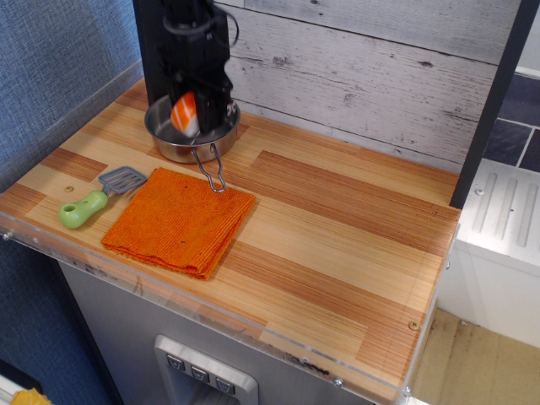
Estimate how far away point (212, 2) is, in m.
0.43
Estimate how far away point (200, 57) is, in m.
0.46
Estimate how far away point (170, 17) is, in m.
0.43
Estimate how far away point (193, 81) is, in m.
0.49
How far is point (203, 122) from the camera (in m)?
0.49
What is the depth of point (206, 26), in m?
0.44
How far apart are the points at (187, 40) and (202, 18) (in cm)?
2.1
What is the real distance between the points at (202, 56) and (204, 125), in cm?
6.6
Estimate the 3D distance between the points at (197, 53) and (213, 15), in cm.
3.7
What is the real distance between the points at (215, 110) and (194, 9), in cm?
9.6
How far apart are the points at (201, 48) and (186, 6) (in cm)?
4.1
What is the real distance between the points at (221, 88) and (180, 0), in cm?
7.9
